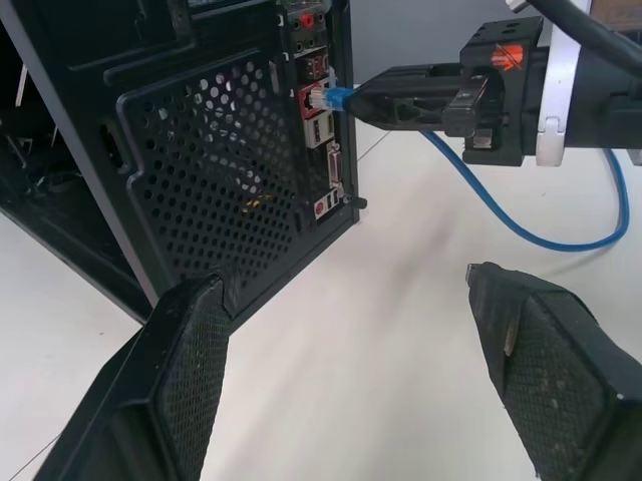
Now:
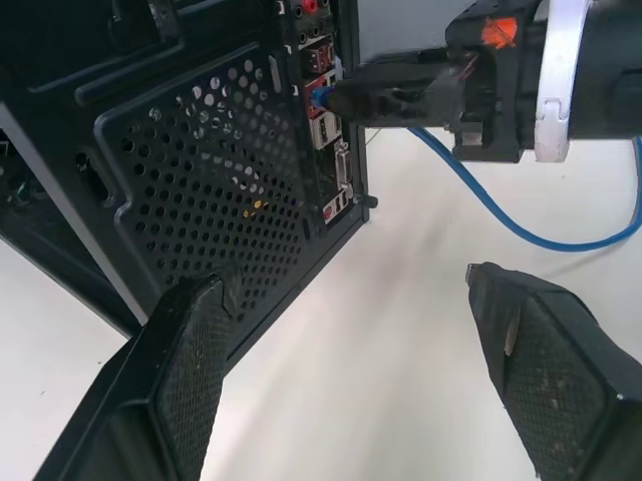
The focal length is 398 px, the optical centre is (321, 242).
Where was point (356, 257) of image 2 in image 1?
[346, 252]
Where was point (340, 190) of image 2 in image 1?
[331, 189]
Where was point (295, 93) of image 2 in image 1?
[291, 95]
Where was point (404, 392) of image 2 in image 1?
[384, 372]
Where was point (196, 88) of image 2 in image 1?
[203, 81]
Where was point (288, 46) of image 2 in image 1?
[286, 54]
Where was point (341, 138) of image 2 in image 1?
[333, 140]
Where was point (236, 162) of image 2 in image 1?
[235, 150]
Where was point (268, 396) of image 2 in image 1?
[256, 373]
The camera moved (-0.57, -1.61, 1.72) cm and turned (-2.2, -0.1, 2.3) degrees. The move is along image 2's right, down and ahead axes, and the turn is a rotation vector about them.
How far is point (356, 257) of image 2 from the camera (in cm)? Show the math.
Same point in image 1: (346, 252)
Lens distortion: small
Corrected for the turn = (346, 252) rotated by (2.2, 0.1, -2.3) degrees = (347, 236)
Shift in y = 236 - 257 = -21 px
Pixels from centre = 236 - 242 = -6 px
Depth = (focal length · move down - pixels from centre · move ahead) / shift = (398 · (-1.61) - (-6) · 1.72) / (-21) = (-640.78 - (-10.32)) / (-21) = -630.46 / (-21) = 30.0 cm
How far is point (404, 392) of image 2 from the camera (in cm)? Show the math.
Same point in image 1: (384, 372)
Lens distortion: small
Corrected for the turn = (384, 372) rotated by (2.2, 0.1, -2.3) degrees = (389, 353)
Shift in y = 353 - 392 = -39 px
Pixels from centre = 353 - 242 = 111 px
Depth = (focal length · move down - pixels from centre · move ahead) / shift = (398 · (-1.61) - 111 · 1.72) / (-39) = (-640.78 - 190.92) / (-39) = -831.7 / (-39) = 21.3 cm
